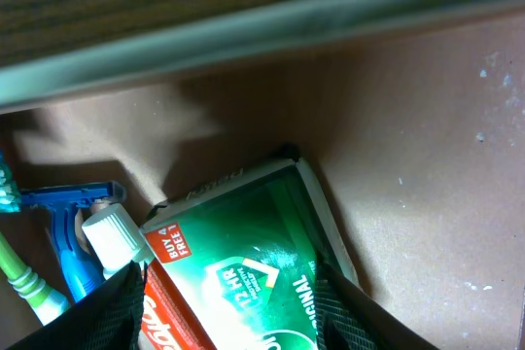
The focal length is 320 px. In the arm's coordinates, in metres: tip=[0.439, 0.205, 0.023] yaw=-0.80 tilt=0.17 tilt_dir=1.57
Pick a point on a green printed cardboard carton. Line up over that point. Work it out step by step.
Green printed cardboard carton: at (241, 253)
Where the gripper would land: (228, 284)
Gap right in the picture ≈ 0.004 m
Gap up in the picture ≈ 0.011 m
Picture right, in the arm's axes = (cos(yaw), sin(yaw)) = (cos(-0.80), sin(-0.80)) = (0.697, -0.717)
Picture up, in the arm's axes = (-sin(yaw), cos(yaw)) = (0.717, 0.697)
Move = gap right × picture right + gap up × picture up = 0.004 × (0.697, -0.717) + 0.011 × (0.717, 0.697) = (0.011, 0.005) m
Goal = tip + move = (0.439, 0.205) + (0.011, 0.005) = (0.450, 0.210) m
Distance to move = √(0.011² + 0.005²) = 0.012 m
Lined up before moving (within 0.02 m)? 0.012 < 0.02, so yes
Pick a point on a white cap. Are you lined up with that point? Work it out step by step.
White cap: at (115, 238)
Where the gripper would land: (228, 284)
Gap right in the picture ≈ -0.041 m
Gap up in the picture ≈ 0.006 m
Picture right, in the arm's axes = (cos(yaw), sin(yaw)) = (cos(-0.80), sin(-0.80)) = (0.697, -0.717)
Picture up, in the arm's axes = (-sin(yaw), cos(yaw)) = (0.717, 0.697)
Move = gap right × picture right + gap up × picture up = -0.041 × (0.697, -0.717) + 0.006 × (0.717, 0.697) = (-0.024, 0.034) m
Goal = tip + move = (0.439, 0.205) + (-0.024, 0.034) = (0.415, 0.239) m
Distance to move = √((-0.024)² + 0.034²) = 0.042 m
Lined up (within 0.02 m)? 0.042 ≥ 0.02, so no
